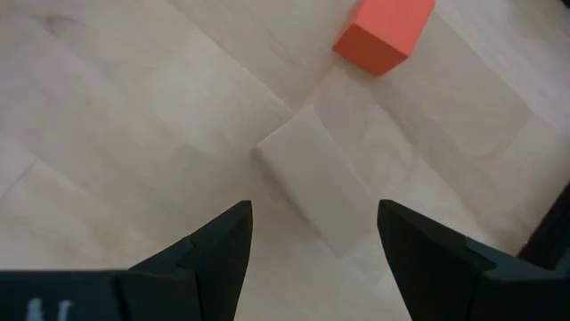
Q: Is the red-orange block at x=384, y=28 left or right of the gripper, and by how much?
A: About 32 millimetres right.
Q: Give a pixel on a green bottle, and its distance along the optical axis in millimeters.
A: This image doesn't seem to have a green bottle in it.
